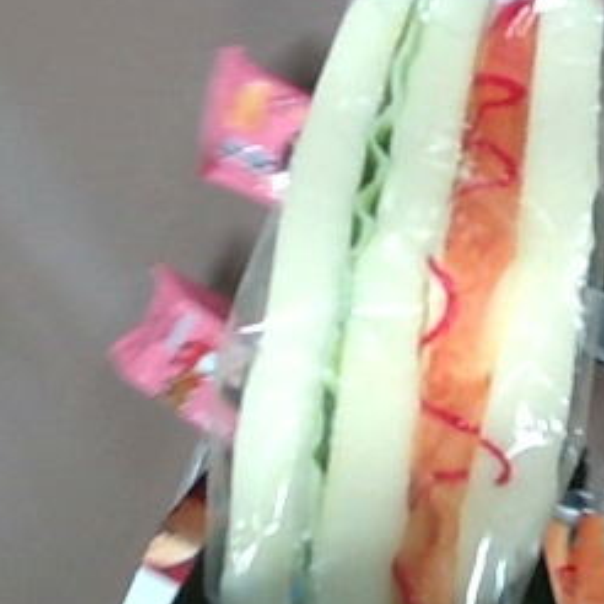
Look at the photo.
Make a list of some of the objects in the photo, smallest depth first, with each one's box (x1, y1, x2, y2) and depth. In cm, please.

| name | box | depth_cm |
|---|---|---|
| pink candy wrapper | [199, 47, 309, 206] | 38.5 |
| pink candy wrapper | [110, 265, 231, 435] | 41.5 |

